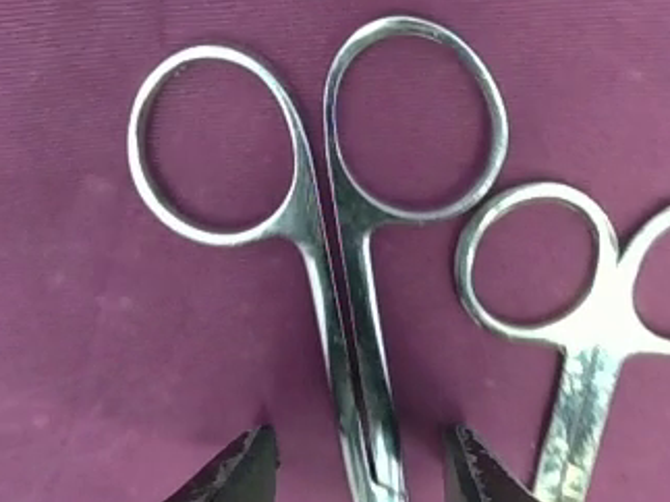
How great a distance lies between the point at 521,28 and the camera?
0.11 m

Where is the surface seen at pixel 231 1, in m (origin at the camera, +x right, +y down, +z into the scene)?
(-0.014, -0.034, 0.116)

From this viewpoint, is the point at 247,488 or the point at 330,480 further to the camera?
the point at 330,480

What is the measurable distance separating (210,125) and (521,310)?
0.06 m

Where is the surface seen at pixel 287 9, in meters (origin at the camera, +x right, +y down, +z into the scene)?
(-0.006, -0.033, 0.116)

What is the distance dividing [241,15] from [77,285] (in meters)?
0.05

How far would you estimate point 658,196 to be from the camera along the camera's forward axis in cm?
12.2

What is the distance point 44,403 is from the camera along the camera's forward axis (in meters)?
0.15

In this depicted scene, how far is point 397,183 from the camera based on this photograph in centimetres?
12.6

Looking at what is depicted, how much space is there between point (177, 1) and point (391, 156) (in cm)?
3.7

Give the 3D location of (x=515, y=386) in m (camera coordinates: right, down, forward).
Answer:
(0.032, 0.024, 0.140)

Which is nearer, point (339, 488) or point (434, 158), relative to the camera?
point (434, 158)

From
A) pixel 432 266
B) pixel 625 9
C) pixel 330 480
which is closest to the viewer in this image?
pixel 625 9

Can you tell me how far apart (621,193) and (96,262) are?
85 millimetres

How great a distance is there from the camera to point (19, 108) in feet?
0.41

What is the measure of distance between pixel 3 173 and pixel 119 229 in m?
0.02

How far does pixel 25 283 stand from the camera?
139 millimetres

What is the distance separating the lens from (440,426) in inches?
5.71

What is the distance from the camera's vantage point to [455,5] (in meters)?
0.11

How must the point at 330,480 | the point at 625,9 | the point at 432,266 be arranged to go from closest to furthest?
1. the point at 625,9
2. the point at 432,266
3. the point at 330,480

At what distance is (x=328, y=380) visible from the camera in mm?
143

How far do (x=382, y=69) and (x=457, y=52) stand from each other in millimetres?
11
